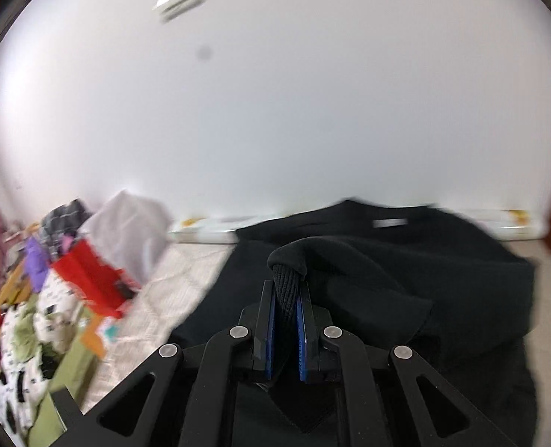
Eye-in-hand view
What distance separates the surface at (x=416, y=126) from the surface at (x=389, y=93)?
They're about 6.8 centimeters apart.
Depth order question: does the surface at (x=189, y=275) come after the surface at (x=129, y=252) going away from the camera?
No
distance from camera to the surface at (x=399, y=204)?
The surface at (x=399, y=204) sits about 36.5 centimeters away.
